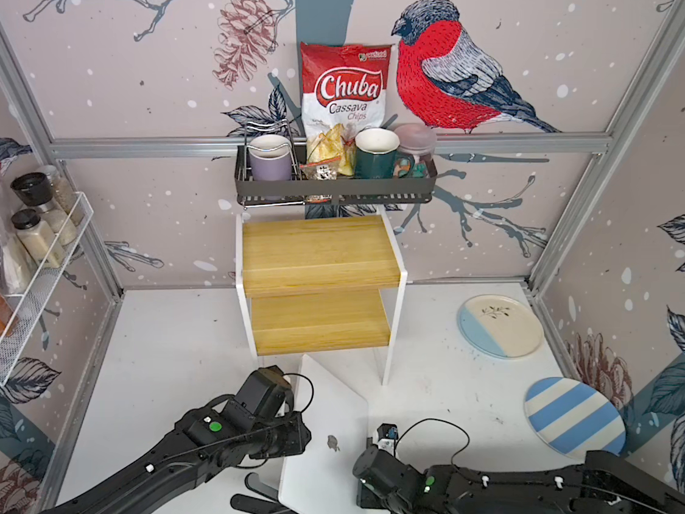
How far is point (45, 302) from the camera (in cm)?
77.2
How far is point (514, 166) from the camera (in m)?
1.038
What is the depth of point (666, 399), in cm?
83.8
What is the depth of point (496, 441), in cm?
95.4
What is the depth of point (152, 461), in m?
0.505
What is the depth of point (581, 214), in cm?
107.4
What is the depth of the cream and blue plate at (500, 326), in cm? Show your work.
Opposite edges: (459, 326), (542, 326)
Real span: about 22.5 cm
Apparent span = 542 - 459 = 83 px
Focal length: about 440 px
Depth = focal length * real span / apparent span = 440 * 22.5 / 83 = 119.3 cm
